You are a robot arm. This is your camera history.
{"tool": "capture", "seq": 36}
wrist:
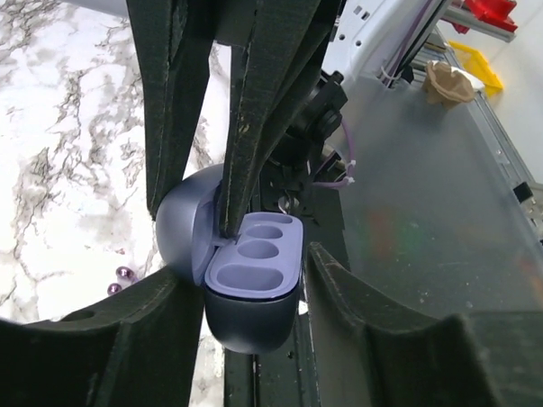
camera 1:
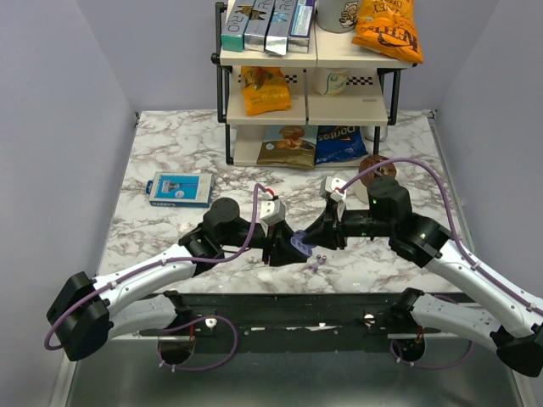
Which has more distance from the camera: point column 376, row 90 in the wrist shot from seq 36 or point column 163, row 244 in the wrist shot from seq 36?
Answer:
point column 376, row 90 in the wrist shot from seq 36
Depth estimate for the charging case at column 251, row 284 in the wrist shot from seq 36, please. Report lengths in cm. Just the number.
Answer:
9.9
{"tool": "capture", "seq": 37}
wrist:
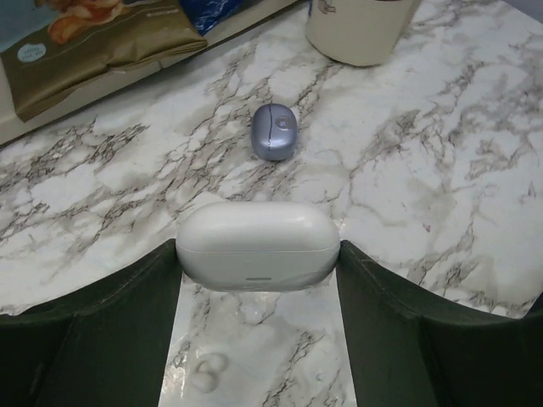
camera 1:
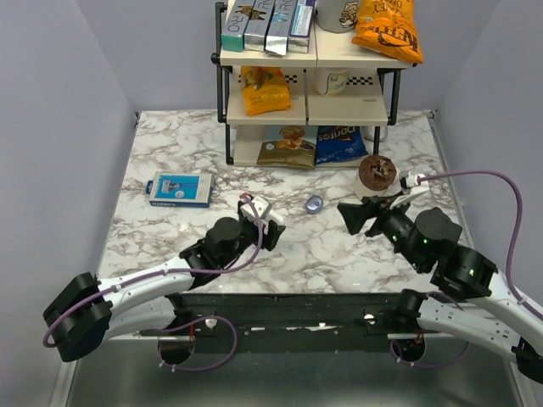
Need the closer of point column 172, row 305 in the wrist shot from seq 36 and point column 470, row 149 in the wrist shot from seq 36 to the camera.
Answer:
point column 172, row 305 in the wrist shot from seq 36
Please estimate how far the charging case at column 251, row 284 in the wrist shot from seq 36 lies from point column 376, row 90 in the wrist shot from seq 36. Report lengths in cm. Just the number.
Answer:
67.9
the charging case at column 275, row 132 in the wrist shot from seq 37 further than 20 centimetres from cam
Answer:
Yes.
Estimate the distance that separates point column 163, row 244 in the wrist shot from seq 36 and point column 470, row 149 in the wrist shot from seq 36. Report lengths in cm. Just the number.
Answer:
73.4
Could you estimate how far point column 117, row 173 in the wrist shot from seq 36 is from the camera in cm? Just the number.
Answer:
40.3
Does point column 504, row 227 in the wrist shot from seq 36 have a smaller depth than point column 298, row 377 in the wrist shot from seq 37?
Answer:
No.
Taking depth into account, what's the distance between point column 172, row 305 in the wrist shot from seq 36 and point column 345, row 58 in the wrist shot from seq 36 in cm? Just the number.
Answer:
34.5
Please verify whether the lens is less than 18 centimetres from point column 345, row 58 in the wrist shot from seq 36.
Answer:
No.
